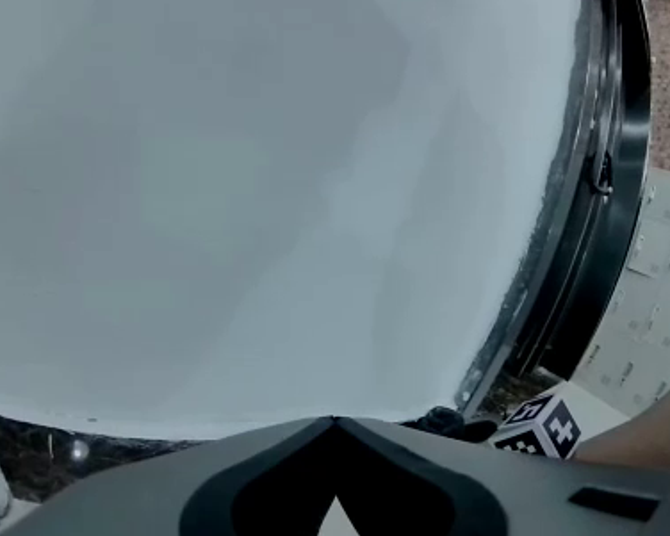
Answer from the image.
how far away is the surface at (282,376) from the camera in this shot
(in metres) ~0.239 metres
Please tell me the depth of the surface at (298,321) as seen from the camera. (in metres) ~0.229 metres
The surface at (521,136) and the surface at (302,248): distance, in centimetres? ~33.0 centimetres
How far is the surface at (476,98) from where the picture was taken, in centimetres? ~24.1 centimetres
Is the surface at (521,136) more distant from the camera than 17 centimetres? yes
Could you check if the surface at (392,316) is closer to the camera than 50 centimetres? yes
